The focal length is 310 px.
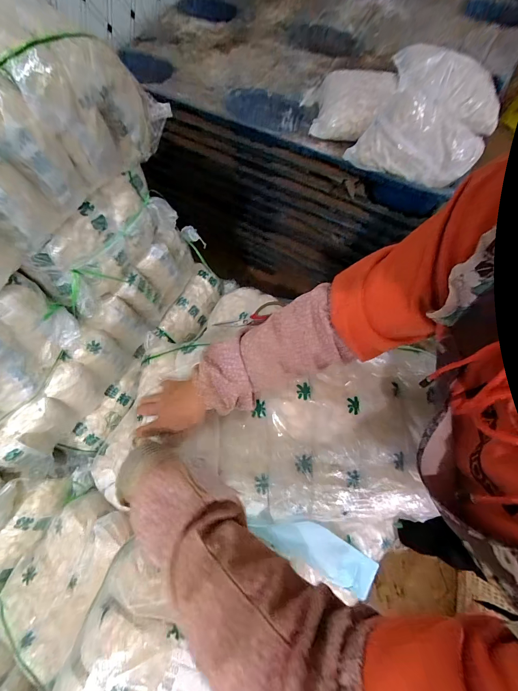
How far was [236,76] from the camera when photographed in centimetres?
94.6

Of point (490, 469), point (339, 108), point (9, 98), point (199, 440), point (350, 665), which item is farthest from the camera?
point (339, 108)

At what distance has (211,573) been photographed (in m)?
0.255

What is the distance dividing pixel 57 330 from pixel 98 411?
0.897 feet

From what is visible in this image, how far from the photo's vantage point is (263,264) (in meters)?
1.385

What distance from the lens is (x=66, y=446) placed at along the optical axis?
2.324 feet

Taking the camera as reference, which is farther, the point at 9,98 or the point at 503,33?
the point at 503,33

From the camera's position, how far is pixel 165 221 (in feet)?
2.049

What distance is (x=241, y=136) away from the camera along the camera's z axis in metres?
0.908

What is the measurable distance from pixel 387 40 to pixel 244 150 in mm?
613

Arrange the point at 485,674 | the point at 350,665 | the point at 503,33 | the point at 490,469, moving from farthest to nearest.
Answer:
the point at 503,33
the point at 490,469
the point at 350,665
the point at 485,674

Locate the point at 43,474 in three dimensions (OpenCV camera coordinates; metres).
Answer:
(-0.443, 0.265, 0.644)

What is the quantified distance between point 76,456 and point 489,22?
176.6cm

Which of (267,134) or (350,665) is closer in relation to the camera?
(350,665)

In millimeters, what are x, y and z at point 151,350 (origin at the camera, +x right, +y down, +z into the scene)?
(-207, 10, 604)

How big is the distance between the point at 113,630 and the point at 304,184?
3.445 ft

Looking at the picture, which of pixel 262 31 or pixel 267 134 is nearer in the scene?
pixel 267 134

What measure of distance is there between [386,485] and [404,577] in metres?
0.957

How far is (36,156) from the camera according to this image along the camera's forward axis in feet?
1.192

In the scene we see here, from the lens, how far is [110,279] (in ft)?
1.893

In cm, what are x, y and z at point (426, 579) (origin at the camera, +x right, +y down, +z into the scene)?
(59.5, 83.1, 111.1)

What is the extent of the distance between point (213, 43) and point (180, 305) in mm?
898

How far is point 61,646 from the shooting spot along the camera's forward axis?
1.801 feet
